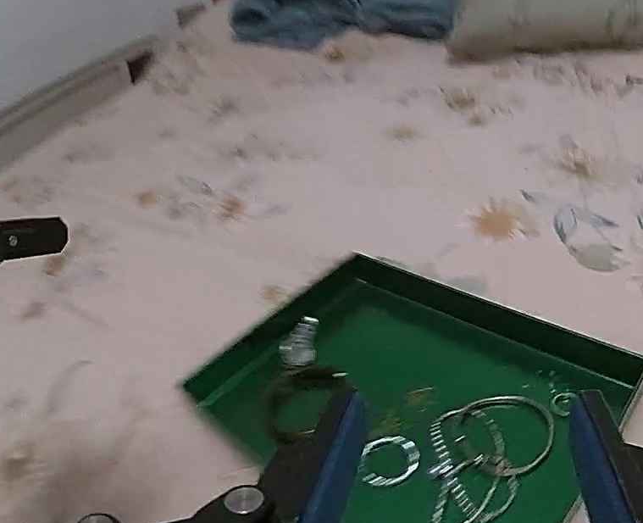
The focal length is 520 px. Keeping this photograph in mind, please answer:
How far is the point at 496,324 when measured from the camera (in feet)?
1.355

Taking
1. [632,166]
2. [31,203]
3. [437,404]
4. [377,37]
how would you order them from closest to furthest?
1. [437,404]
2. [632,166]
3. [31,203]
4. [377,37]

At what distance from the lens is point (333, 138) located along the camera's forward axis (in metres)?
0.862

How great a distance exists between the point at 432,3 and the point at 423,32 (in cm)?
8.5

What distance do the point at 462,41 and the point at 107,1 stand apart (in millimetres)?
1658

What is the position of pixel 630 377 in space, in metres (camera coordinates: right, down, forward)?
(0.222, 0.087, 0.327)

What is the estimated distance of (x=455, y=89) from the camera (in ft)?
3.179

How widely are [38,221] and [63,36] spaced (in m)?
2.004

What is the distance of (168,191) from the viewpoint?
82.3cm

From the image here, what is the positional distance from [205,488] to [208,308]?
215 mm

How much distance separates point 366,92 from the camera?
1.049 meters

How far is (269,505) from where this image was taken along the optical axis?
0.080 metres

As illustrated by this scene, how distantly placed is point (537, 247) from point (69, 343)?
20.72 inches

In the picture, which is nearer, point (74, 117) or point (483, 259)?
point (483, 259)

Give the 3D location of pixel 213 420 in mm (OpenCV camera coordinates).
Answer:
(-85, 117, 377)

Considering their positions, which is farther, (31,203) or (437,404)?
(31,203)

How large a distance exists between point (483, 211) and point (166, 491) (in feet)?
1.456

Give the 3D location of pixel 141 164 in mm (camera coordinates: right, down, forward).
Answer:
(-364, -185, 979)

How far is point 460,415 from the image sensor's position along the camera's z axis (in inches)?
14.19

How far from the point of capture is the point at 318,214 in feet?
2.154

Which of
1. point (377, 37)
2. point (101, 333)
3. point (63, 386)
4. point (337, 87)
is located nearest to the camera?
point (63, 386)

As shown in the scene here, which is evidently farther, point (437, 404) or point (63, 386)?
point (63, 386)

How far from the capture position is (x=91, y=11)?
1877mm
